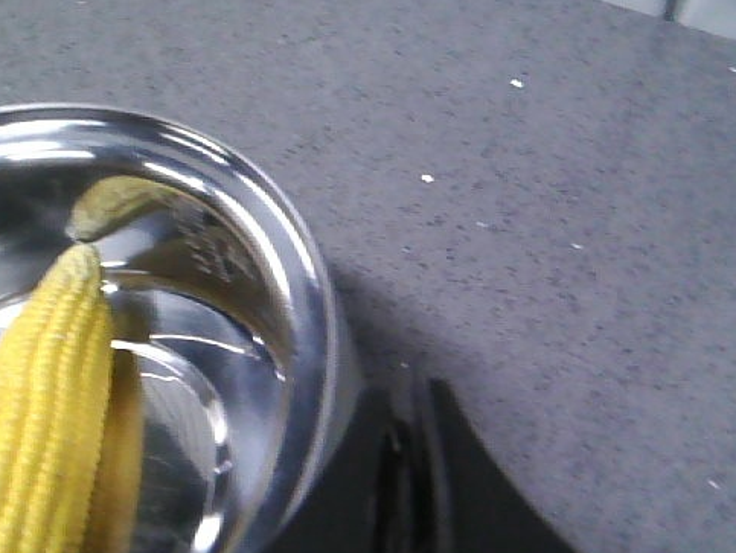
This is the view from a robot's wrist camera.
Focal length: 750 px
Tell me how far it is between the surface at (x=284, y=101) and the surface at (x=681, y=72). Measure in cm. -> 25.2 centimetres
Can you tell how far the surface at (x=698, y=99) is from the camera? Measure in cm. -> 44.8 centimetres
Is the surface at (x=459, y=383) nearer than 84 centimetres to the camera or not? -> yep
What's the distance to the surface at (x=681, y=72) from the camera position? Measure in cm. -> 46.2 centimetres
